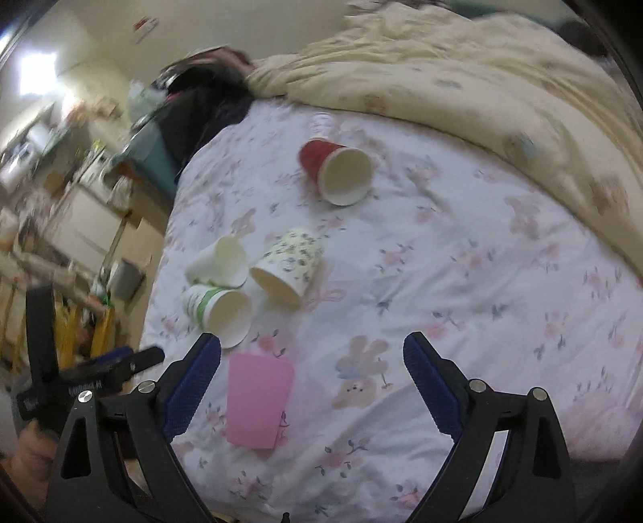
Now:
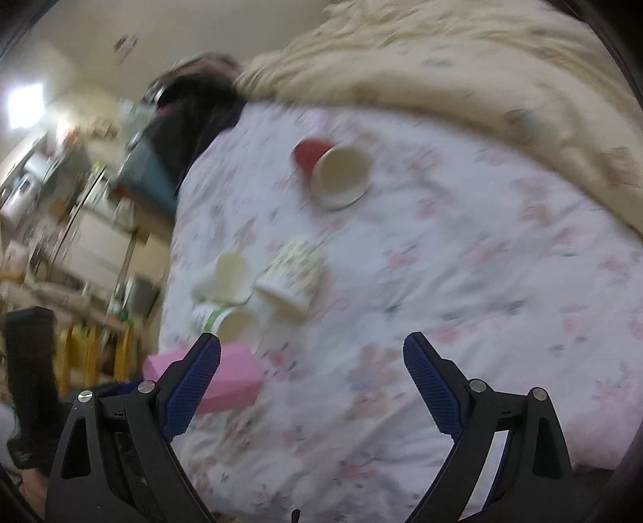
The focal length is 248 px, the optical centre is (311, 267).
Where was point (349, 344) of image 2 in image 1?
[340, 333]
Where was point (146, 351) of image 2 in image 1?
[125, 334]
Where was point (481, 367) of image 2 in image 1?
[467, 362]
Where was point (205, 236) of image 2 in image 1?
[203, 222]
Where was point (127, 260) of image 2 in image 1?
[114, 243]
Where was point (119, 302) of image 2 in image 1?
[103, 284]
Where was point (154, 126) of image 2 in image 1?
[162, 111]
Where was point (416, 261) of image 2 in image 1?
[409, 261]
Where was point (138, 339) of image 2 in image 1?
[117, 323]
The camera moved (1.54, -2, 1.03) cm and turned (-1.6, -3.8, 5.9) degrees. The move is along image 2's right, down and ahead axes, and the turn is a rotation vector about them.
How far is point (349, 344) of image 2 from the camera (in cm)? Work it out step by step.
Match in image 1: (340, 333)
Lens distortion: small
Corrected for the turn = (340, 333) rotated by (1.6, 3.8, -5.9) degrees = (363, 322)
Parallax in y = 322 − 344 = -22 px
Pixels from centre = 322 − 267 = 55 px
Depth = (focal length × move down − pixels from centre × move ahead) / parallax = (248 × (-2) − 55 × 1.03) / (-22) = (-496 − 56.65) / (-22) = -552.65 / (-22) = 25.1 cm
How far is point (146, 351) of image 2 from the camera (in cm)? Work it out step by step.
Match in image 1: (125, 334)
Lens distortion: too large to triangulate
Depth by eye ≈ 129.8 cm
